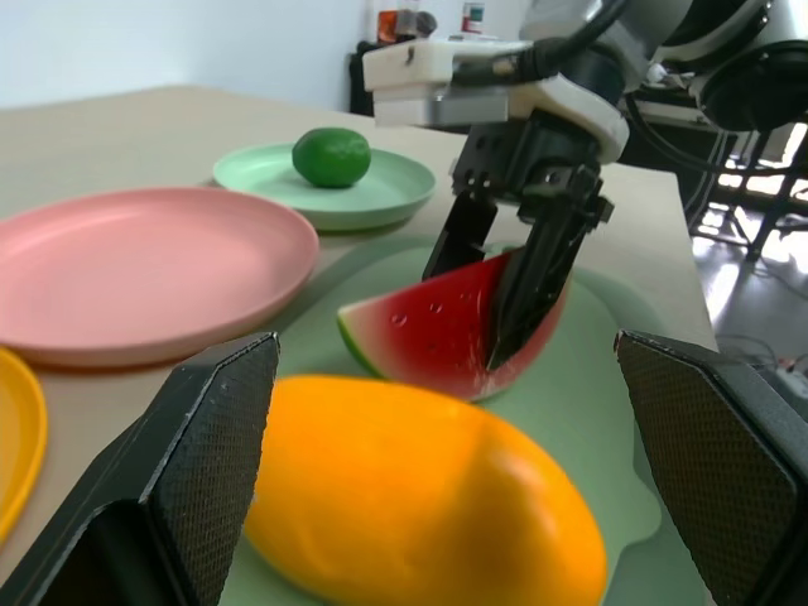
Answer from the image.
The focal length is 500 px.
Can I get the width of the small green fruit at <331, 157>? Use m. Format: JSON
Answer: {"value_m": 0.070}
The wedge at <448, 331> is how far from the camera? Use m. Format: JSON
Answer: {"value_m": 0.206}
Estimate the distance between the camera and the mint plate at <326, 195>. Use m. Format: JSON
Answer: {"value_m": 0.450}
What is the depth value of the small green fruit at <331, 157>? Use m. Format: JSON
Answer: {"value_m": 0.439}
